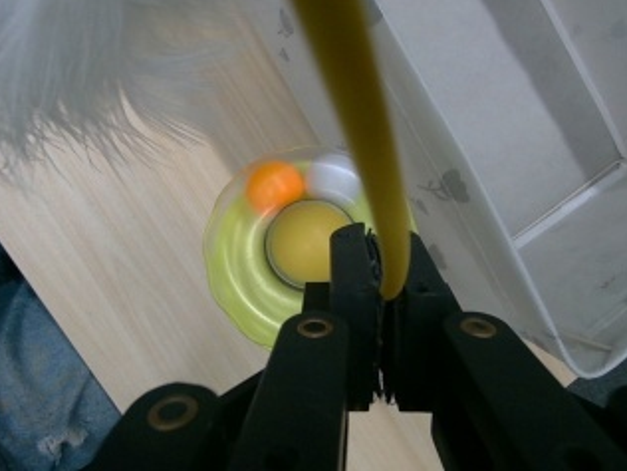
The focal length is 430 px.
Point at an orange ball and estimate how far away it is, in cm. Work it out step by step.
Location: (276, 179)
Endpoints: (247, 198), (298, 172)
Size in the image = √((298 − 247)² + (198 − 172)²) = 57 px
Real size ≈ 2.2 cm
Depth = focal length × real size ÷ size in the image = 430 × 2.2 ÷ 57 = 16.6 cm
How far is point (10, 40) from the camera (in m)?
0.345
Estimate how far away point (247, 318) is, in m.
0.165
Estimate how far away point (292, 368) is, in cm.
6.4
